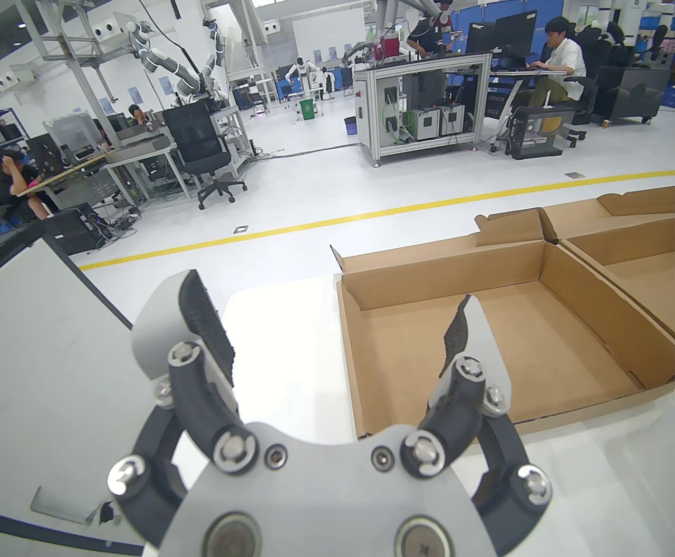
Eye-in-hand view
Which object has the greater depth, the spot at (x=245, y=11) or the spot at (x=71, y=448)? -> My answer is the spot at (x=245, y=11).
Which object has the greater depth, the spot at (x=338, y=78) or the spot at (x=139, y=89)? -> My answer is the spot at (x=338, y=78).
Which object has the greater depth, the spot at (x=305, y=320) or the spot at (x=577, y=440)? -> My answer is the spot at (x=305, y=320).
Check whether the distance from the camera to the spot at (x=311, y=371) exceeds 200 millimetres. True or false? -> true
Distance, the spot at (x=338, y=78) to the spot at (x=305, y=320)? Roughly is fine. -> It's about 7094 millimetres.
